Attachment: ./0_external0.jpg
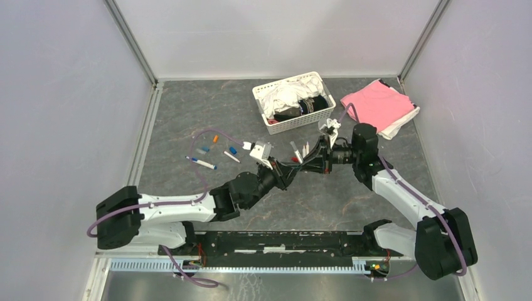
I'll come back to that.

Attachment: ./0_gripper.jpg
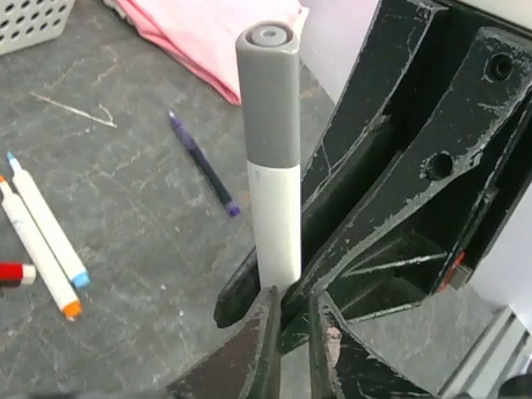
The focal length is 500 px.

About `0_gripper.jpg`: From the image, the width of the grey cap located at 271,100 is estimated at 0.012 m.
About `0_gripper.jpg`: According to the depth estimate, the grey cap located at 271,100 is 0.104 m from the camera.
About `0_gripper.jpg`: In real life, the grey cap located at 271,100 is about 0.032 m long.
